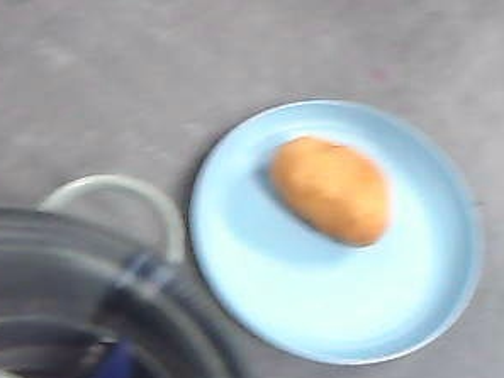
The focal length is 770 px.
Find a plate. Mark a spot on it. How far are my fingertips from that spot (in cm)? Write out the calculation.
Where the fingertips would meet: pixel (341, 356), depth ≈ 13.3 cm
Plate: pixel (330, 285), depth ≈ 52.3 cm
Forward = object depth - fingertip depth = 52.3 - 13.3 = 39.0 cm
Right of the fingertips ≈ -0.8 cm
Down from the fingertips ≈ 3.1 cm
Straight-line distance = sqrt(forward^2 + right^2 + down^2) = sqrt(39.0^2 + (-0.8)^2 + 3.1^2) = 39.1 cm
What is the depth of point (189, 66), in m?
0.58
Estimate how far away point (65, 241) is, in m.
0.37
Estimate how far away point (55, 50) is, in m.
0.56
